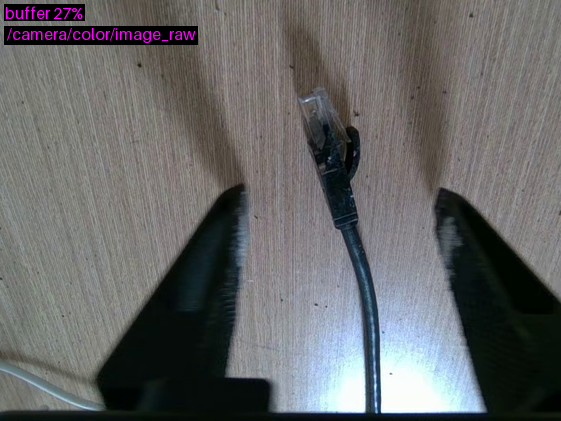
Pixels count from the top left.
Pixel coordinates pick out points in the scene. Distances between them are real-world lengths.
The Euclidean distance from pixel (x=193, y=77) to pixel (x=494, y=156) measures 10 centimeters.
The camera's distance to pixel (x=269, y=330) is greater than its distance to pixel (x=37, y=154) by 3 centimeters.
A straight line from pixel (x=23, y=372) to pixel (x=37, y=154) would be 10 centimeters long.
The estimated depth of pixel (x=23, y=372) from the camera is 16 centimeters.
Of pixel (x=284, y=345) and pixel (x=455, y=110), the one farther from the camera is pixel (x=284, y=345).
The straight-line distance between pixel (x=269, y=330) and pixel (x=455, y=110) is 11 centimeters.
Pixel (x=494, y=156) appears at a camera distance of 12 centimeters.
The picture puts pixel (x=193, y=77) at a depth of 11 centimeters.
